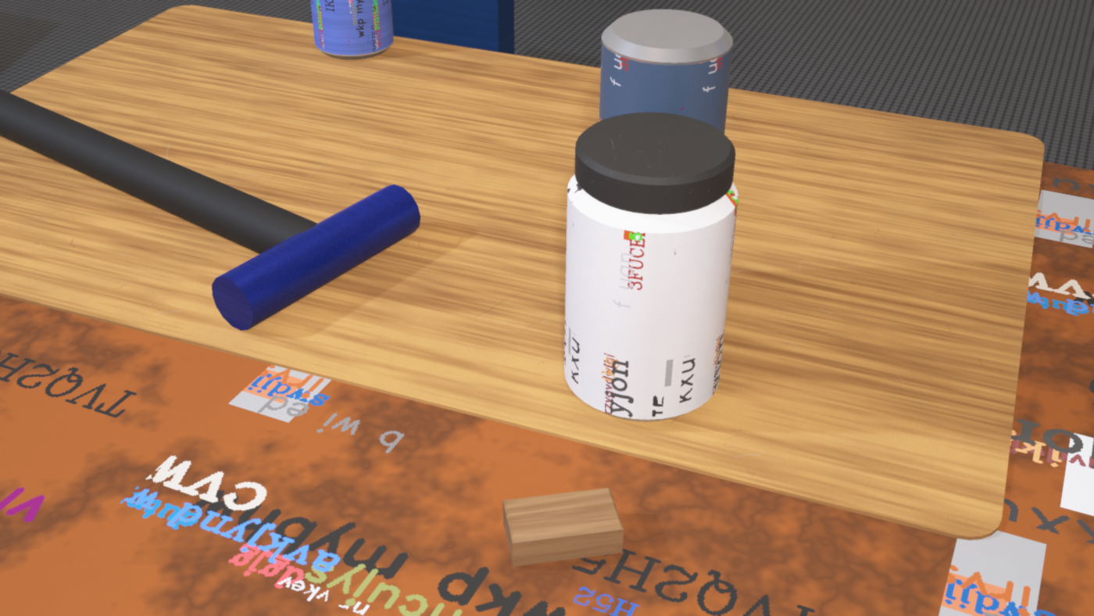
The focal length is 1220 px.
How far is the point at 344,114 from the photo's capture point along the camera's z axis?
29.26 inches

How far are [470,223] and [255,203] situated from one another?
0.109 metres

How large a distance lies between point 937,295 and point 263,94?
42.9 centimetres

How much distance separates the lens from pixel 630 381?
0.478m

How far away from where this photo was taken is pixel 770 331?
0.551m

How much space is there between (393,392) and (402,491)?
0.060 meters

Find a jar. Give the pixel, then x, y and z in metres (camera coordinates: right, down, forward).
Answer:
[648, 264], at (0.037, -0.016, 0.448)

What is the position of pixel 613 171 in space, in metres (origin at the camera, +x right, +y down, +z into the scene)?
(0.024, -0.049, 0.438)

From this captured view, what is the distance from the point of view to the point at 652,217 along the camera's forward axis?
442mm

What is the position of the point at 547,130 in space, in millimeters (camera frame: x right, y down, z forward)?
(0, -106, 726)

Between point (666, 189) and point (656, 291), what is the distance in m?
0.041

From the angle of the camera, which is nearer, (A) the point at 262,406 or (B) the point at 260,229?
(A) the point at 262,406

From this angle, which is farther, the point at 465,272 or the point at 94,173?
the point at 94,173

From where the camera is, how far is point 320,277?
1.852 feet

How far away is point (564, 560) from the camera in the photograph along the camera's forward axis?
1.415ft

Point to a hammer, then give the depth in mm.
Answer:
[224,213], 597 mm

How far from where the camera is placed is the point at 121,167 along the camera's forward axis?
637 mm

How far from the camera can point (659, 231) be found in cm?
44.1

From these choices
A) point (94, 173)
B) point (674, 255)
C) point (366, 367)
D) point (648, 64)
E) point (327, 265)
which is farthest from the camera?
point (94, 173)
